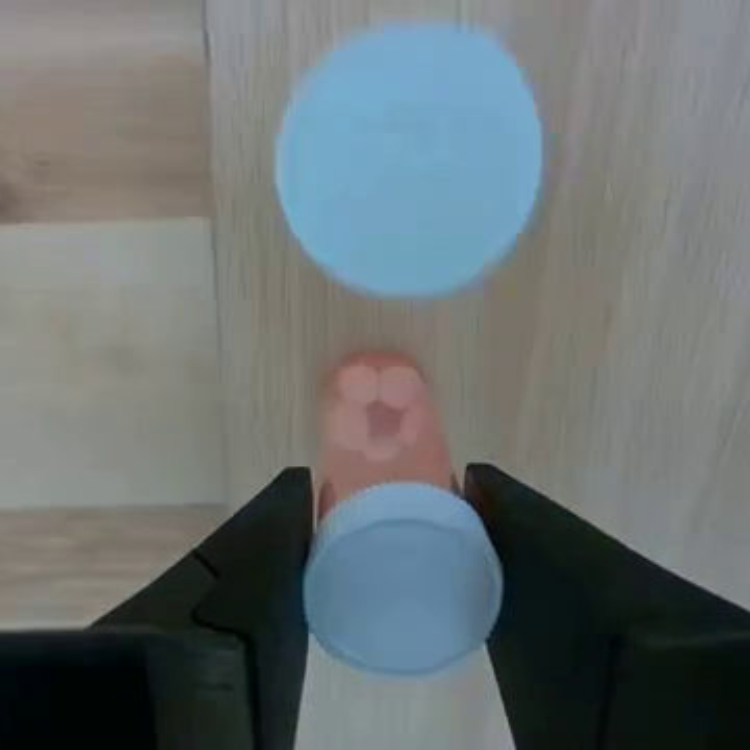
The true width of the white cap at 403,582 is 0.9 in.
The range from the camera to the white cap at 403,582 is 3.2 in.
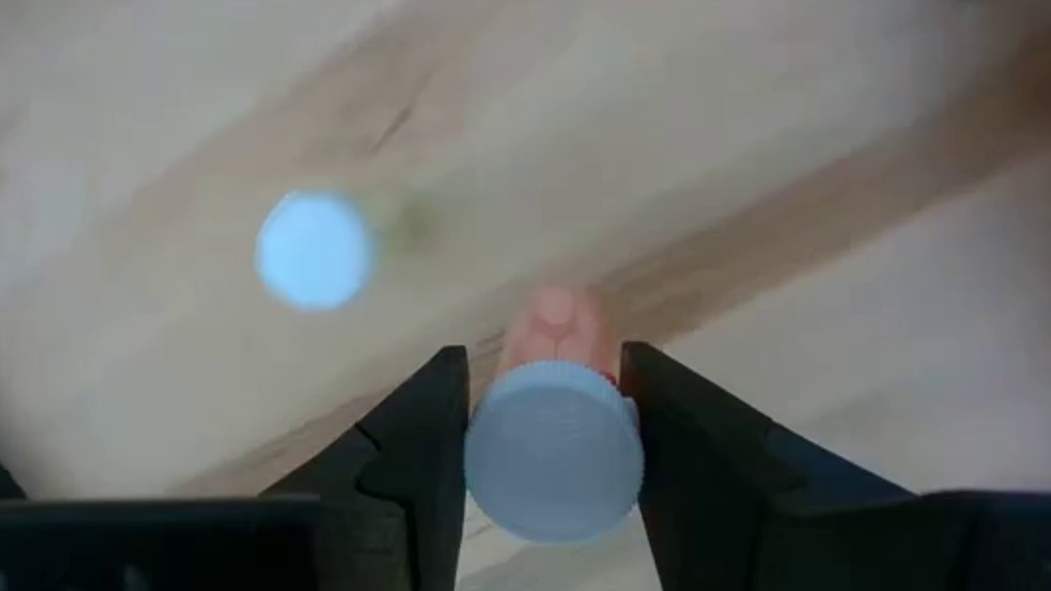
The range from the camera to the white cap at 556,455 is 3.3 in.
